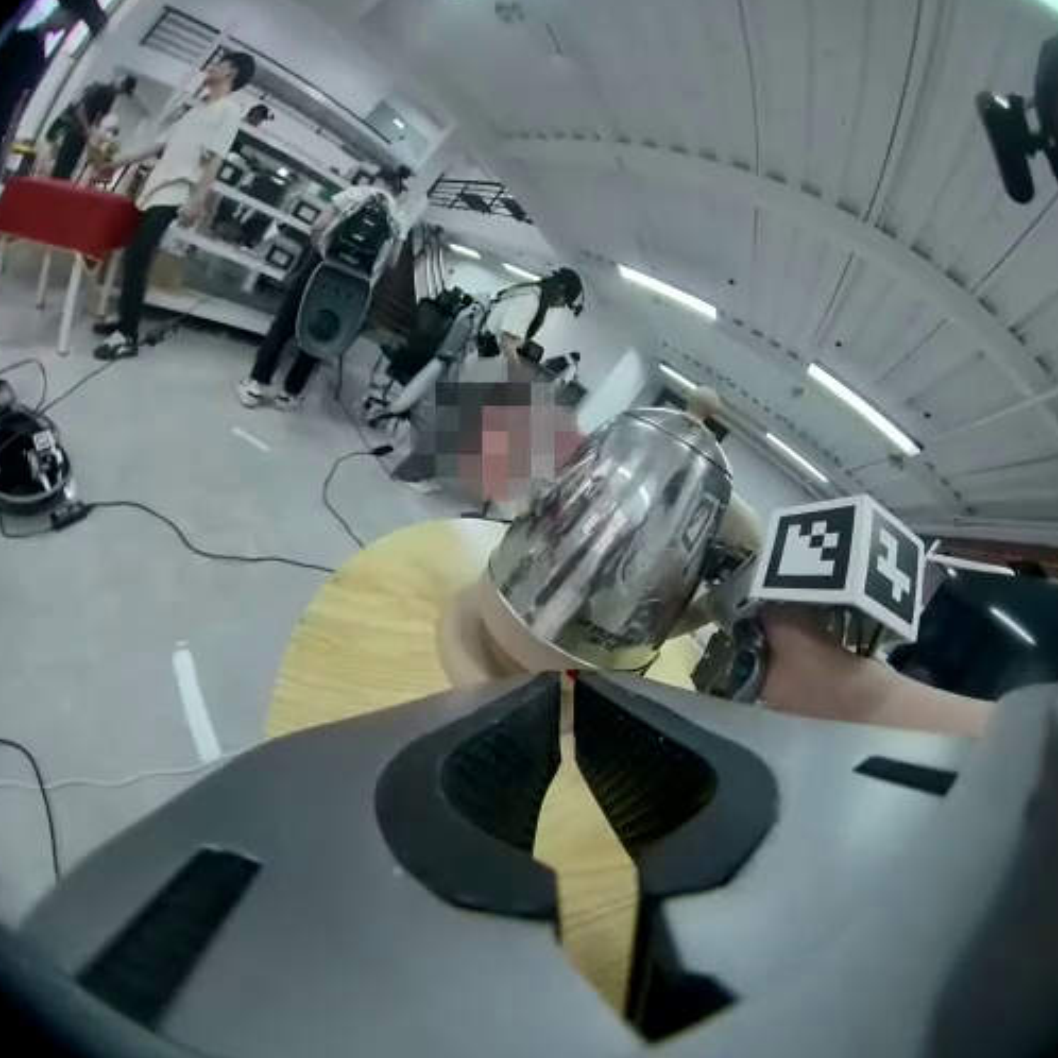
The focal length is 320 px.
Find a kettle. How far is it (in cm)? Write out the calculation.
Pixel: (602, 568)
Edge pixels: (544, 644), (719, 447)
Size in the image = sqrt((719 - 544)^2 + (644 - 447)^2) = 264 px
Physical size: about 17.2 cm
Distance = focal length * physical size / size in the image = 320 * 17.2 / 264 = 20.8 cm
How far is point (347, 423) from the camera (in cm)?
191.8
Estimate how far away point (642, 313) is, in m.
4.517
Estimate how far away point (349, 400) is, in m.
2.198
